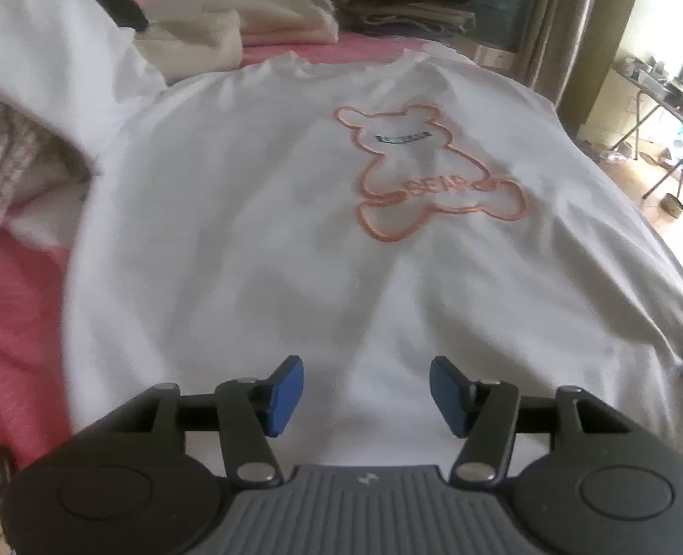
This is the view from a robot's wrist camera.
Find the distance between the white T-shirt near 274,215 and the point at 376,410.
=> 141 mm
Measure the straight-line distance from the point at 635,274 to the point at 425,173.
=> 192 mm
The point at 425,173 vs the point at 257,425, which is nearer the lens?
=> the point at 257,425
